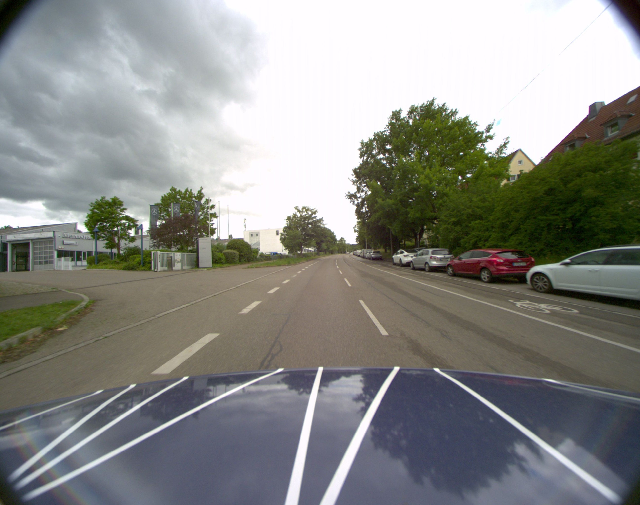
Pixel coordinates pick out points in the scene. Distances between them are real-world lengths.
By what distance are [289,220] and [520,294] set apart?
46.1 m

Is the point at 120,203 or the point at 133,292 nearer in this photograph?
the point at 133,292

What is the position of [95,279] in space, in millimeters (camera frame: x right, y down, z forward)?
(-14430, 1582, 14362)

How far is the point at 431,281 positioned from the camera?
36.7ft

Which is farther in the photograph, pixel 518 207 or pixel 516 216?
pixel 518 207

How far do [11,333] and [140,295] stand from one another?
5165 millimetres

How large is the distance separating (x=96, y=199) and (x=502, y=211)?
1385 inches

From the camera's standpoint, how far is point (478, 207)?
16.6m

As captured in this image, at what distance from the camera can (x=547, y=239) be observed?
10927mm

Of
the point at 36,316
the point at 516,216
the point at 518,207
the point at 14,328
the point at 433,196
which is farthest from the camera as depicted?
the point at 433,196

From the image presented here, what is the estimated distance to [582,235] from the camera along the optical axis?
32.3 feet

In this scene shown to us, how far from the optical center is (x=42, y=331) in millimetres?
4567

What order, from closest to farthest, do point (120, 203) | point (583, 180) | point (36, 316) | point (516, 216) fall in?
1. point (36, 316)
2. point (583, 180)
3. point (516, 216)
4. point (120, 203)

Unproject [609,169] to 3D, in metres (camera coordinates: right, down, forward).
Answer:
(12.25, -3.65, 9.55)

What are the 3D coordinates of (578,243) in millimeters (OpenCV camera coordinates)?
(12041, -565, 10504)

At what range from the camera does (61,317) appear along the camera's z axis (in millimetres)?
5684

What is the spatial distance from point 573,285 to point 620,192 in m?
7.31

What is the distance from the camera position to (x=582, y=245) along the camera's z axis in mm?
10213

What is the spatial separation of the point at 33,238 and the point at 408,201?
53287 mm

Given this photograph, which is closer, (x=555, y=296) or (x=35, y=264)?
(x=555, y=296)

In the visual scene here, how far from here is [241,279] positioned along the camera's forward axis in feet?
47.6

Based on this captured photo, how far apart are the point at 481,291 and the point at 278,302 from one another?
289 inches

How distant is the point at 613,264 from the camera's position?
18.1 ft
